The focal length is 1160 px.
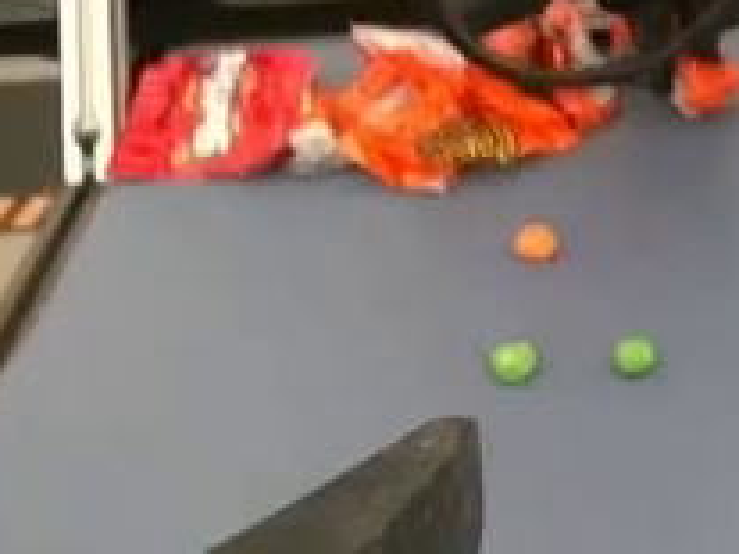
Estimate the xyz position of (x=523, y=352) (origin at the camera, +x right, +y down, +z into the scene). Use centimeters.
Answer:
(4.8, 2.3, 35.8)

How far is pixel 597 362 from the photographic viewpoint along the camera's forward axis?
354 mm

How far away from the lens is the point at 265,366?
38.4cm

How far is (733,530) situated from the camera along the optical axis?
29.4 cm

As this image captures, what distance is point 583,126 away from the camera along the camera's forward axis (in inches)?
17.85

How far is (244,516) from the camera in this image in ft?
1.10

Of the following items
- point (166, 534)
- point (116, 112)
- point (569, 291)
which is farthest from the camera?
point (116, 112)

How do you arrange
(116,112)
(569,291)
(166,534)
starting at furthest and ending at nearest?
(116,112)
(569,291)
(166,534)

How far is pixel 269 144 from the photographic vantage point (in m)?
0.47

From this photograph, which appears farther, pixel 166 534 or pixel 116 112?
pixel 116 112

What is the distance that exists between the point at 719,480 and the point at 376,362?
4.62 inches

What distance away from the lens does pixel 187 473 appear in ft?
1.16

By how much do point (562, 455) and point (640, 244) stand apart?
0.323ft

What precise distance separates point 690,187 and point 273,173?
163 millimetres

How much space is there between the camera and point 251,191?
463mm

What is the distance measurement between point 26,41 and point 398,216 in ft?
0.80

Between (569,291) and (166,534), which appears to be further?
(569,291)

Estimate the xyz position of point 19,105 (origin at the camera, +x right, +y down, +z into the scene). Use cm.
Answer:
(-62.9, -32.2, 239.9)

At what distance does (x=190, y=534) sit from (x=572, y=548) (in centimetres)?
10.4

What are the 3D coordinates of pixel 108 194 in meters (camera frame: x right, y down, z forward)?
(-0.095, -0.031, 0.480)

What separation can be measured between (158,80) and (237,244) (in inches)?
4.34

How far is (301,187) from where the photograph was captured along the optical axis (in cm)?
45.9
